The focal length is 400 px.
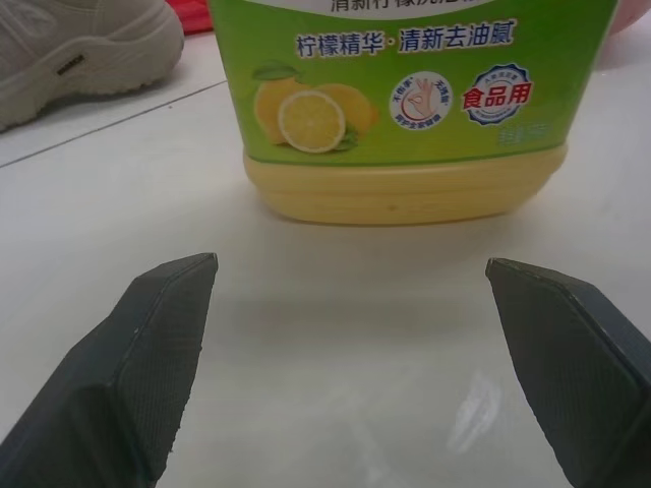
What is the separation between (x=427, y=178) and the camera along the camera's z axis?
0.159 m

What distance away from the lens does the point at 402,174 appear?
0.518 feet

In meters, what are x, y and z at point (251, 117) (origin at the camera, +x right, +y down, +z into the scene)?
(-0.028, -0.048, 0.150)

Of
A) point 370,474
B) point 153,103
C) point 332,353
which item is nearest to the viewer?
point 370,474

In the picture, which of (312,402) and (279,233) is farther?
(279,233)

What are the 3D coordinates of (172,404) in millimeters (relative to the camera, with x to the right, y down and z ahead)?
(-27, 28, 70)

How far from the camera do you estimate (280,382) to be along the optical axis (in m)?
0.127

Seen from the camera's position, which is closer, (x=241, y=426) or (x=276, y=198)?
(x=241, y=426)

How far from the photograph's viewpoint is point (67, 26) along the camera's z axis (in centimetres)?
27.7

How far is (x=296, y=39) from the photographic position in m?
0.127

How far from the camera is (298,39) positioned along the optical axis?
12.7cm

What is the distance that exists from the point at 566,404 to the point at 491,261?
3.8cm

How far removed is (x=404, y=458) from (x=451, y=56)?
0.121 metres

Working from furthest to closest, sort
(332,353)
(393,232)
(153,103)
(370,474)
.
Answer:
(153,103) > (393,232) > (332,353) > (370,474)

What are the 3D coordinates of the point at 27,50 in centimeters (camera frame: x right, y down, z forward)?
(-20.8, -13.7, 27.8)

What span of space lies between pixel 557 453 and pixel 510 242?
101 mm

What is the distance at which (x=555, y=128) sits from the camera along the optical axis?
0.466 ft

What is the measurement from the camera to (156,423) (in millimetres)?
64

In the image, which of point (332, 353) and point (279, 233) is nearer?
point (332, 353)

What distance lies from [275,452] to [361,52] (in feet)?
0.407

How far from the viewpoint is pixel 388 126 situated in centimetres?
14.6

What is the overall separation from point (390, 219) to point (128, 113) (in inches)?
8.93
